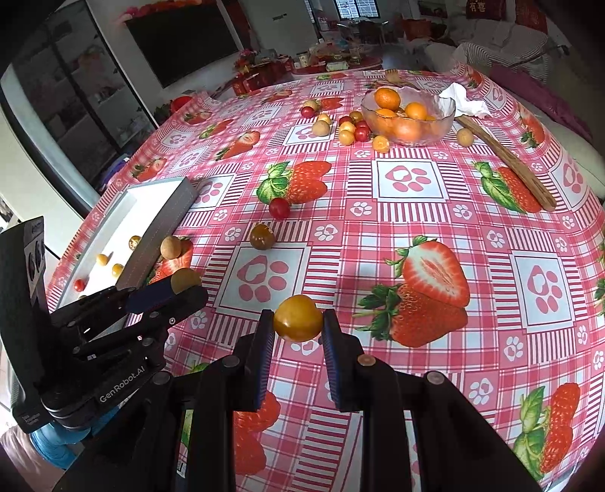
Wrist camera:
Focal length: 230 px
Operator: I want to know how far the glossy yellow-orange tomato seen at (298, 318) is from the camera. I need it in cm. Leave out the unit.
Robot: 11
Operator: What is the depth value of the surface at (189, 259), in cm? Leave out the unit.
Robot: 23
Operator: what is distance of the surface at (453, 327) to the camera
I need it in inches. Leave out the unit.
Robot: 5
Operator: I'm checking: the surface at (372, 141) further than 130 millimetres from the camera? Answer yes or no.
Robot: yes
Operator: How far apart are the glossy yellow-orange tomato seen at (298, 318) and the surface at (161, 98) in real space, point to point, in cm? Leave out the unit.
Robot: 273
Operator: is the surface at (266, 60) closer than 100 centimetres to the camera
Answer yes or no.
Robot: no
